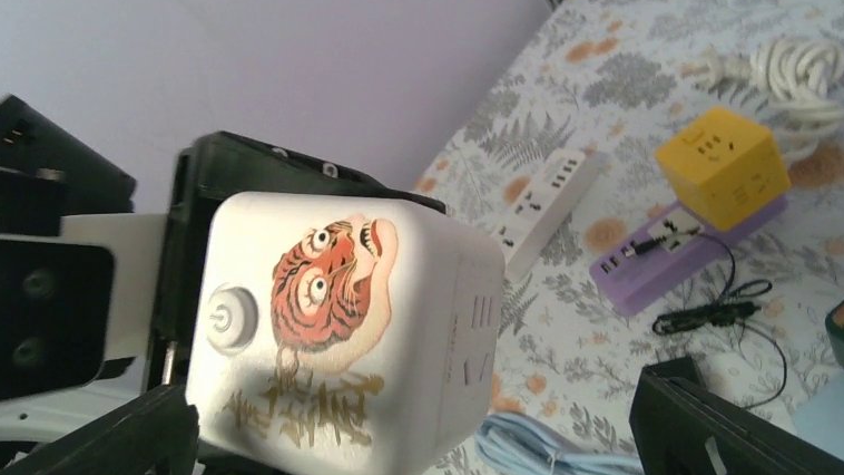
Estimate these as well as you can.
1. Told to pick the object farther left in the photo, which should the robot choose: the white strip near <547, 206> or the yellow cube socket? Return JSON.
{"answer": "the white strip"}
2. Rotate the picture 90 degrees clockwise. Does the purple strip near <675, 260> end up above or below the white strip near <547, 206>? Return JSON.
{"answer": "below"}
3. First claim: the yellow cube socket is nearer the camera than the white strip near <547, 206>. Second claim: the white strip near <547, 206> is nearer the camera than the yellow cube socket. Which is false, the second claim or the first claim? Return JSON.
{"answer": "the second claim"}
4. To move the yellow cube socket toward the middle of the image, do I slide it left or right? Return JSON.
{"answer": "left"}
